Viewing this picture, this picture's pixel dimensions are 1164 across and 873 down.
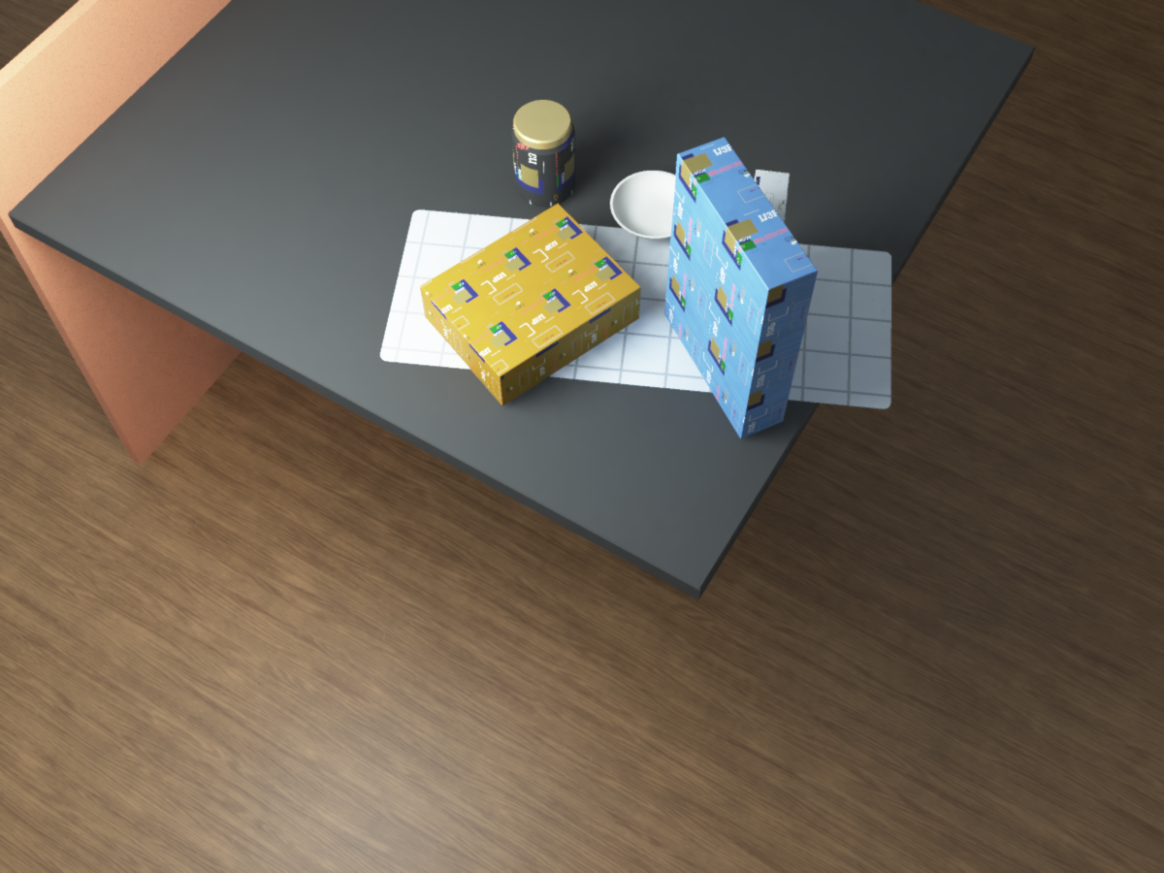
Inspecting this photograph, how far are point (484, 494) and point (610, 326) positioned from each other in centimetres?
71.3

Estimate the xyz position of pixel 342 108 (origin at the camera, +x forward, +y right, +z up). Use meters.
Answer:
(1.888, -0.325, 0.447)

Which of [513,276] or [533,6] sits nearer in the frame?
[513,276]

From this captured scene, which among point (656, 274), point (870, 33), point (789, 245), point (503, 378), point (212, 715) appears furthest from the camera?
point (212, 715)

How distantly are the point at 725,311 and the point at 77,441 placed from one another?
4.415 feet

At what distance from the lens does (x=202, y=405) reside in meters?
2.409

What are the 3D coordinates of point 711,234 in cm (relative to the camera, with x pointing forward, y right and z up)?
(145.7, 13.6, 21.2)

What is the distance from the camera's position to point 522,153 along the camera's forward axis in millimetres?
1719

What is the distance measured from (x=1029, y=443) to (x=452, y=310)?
1.182 metres

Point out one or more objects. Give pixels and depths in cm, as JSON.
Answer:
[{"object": "bowl", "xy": [645, 204], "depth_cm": 179.5}]

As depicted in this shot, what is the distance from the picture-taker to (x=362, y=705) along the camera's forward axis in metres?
2.132

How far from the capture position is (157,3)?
1863 mm

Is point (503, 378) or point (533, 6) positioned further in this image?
point (533, 6)

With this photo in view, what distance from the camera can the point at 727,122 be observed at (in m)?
1.872

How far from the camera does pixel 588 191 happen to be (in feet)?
5.943

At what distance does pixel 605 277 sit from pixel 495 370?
183 millimetres

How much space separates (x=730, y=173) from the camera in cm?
144.6

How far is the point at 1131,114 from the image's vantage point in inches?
108.12
